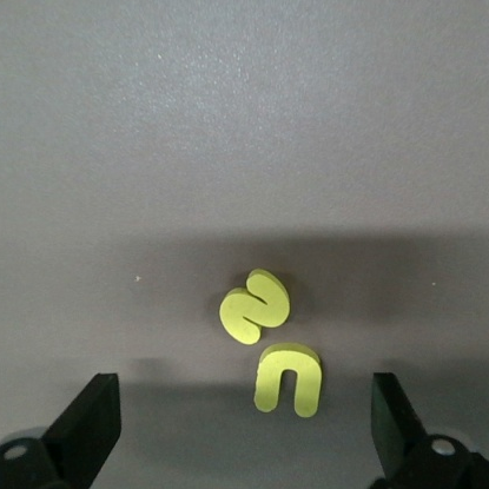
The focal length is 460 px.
Determine how far the end effector tips are from the yellow letter located at [283, 357]. (Unit: centimetres)
Answer: 1.8 cm
